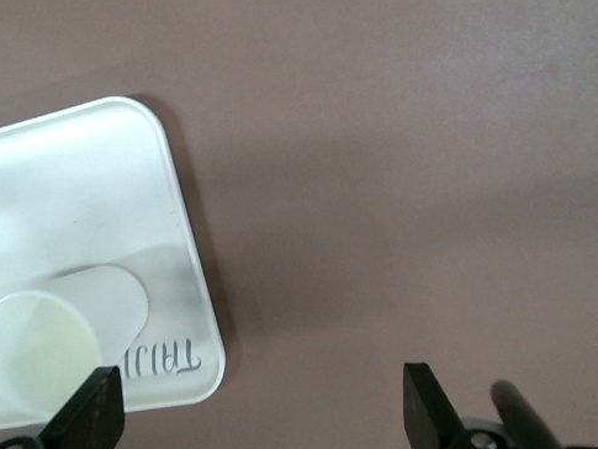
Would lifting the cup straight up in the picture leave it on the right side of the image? No
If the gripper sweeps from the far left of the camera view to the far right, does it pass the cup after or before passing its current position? Before
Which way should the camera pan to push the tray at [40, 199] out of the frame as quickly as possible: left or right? Right
